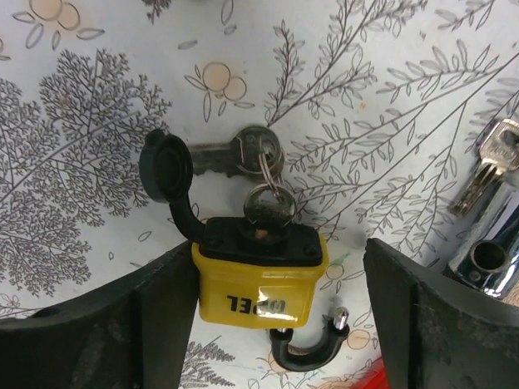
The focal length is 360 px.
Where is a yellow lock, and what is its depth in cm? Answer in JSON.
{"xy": [254, 297], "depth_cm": 13.1}
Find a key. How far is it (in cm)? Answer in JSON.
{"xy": [506, 133], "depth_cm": 13.2}
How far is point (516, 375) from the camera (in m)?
0.055
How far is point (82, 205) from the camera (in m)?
0.148
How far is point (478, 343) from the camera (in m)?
0.063
